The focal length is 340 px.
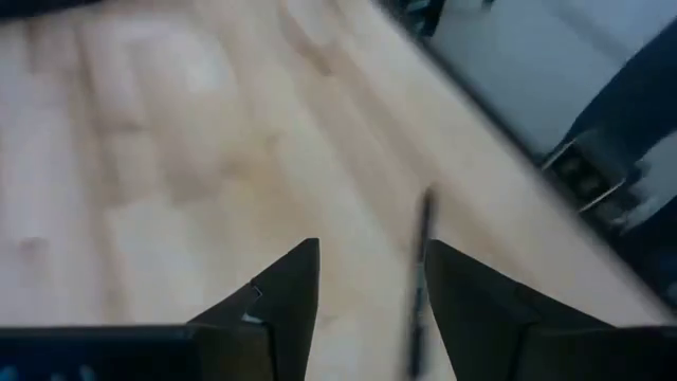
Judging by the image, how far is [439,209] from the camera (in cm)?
26.6

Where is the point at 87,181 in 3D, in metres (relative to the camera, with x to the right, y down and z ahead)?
(-0.200, -0.010, 0.266)

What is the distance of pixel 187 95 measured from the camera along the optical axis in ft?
1.053

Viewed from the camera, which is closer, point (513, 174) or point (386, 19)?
point (513, 174)

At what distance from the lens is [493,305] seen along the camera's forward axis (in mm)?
67

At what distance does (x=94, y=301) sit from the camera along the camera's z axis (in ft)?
0.729

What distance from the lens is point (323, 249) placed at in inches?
9.68

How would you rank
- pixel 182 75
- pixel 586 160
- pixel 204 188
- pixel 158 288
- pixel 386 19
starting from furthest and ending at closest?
1. pixel 386 19
2. pixel 182 75
3. pixel 586 160
4. pixel 204 188
5. pixel 158 288

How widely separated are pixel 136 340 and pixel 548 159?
330 mm

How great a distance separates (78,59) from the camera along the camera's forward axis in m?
0.338

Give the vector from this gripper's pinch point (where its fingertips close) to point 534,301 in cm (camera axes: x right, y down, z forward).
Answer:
(2.8, 0.2, -4.3)

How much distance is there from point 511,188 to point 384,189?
0.343 ft

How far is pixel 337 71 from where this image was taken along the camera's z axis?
0.346 m

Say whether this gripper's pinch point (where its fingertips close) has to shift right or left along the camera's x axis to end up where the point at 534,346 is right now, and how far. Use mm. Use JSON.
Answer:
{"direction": "right", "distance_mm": 21}

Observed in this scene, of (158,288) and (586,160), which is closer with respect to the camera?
(158,288)

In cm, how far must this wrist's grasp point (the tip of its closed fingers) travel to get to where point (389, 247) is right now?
14.2

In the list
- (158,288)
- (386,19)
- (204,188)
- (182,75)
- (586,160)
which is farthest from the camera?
(386,19)

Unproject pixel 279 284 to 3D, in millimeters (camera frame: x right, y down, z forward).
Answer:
(-13, 19, 74)

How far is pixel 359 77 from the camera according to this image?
34.1cm

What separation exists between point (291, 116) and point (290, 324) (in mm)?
261

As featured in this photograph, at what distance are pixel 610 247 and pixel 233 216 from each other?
0.937 feet

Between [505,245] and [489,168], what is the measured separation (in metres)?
0.069

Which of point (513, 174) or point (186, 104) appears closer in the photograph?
point (513, 174)

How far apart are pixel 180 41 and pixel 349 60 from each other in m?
0.182

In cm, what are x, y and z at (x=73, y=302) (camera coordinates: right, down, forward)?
(-17.5, 7.0, 22.1)

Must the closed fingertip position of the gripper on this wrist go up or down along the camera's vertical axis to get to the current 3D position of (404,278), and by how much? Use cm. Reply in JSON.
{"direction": "down", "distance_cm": 3.9}

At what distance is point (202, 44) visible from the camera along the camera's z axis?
1.186 ft
